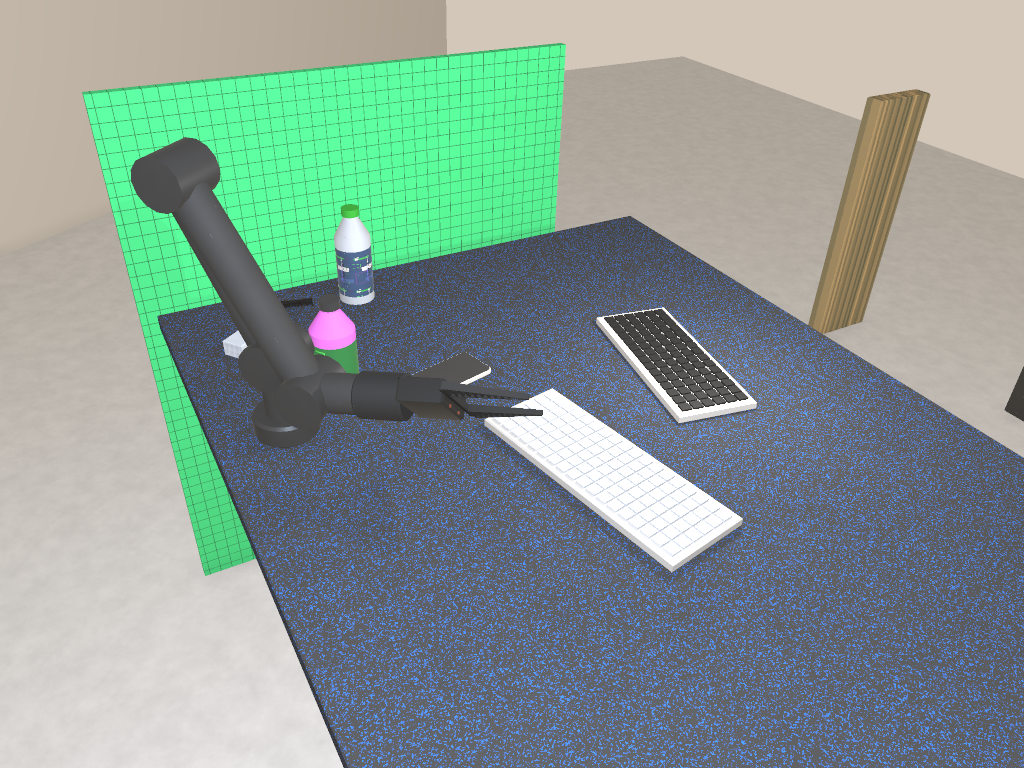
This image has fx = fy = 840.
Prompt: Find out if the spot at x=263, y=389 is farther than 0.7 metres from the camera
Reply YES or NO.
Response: YES.

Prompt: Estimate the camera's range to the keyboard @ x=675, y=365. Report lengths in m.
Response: 1.33 metres.

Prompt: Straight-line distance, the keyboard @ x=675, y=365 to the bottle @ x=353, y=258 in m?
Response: 0.57 metres.

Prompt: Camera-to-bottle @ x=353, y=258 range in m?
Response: 1.45 metres.

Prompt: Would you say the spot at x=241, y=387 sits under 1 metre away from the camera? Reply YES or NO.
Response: NO.

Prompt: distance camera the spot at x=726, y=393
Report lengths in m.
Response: 1.27 metres.

